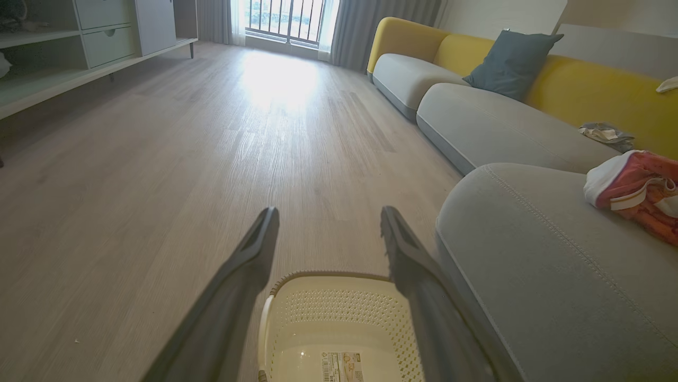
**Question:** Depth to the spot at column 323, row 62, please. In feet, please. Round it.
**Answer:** 11

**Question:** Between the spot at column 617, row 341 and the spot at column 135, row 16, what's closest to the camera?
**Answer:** spot at column 617, row 341

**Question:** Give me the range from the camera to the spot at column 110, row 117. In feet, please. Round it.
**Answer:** 4

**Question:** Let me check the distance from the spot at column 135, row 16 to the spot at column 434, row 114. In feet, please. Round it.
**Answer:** 5

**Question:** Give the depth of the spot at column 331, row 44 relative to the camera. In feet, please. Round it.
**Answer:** 11

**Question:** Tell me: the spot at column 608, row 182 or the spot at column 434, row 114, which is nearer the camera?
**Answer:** spot at column 608, row 182

